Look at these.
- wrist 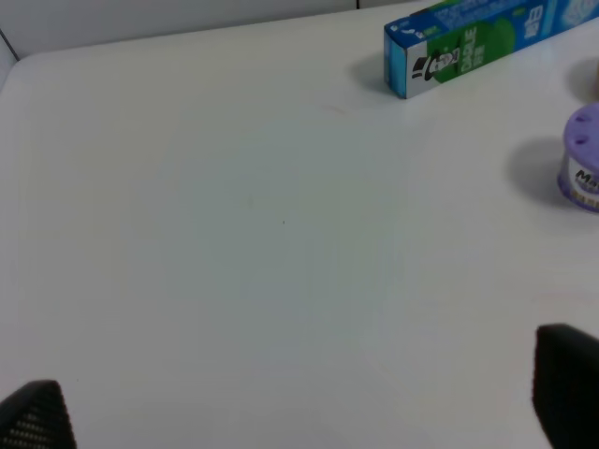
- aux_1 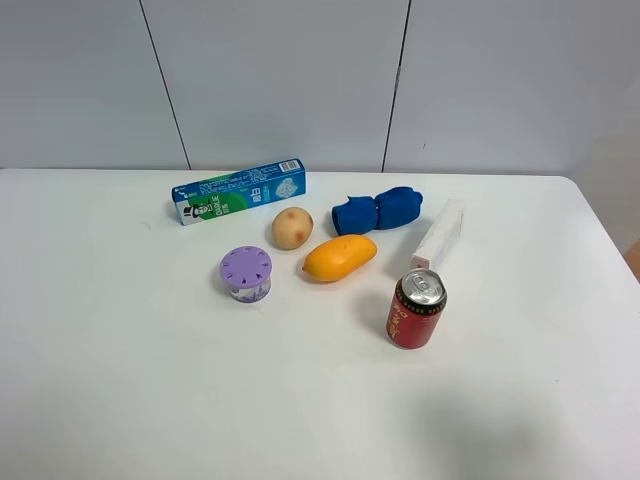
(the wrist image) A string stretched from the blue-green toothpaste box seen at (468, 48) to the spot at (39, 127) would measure 42.9 cm.
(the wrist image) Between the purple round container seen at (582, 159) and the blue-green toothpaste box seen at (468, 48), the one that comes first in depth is the purple round container.
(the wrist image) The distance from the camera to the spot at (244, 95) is 58.2 cm.
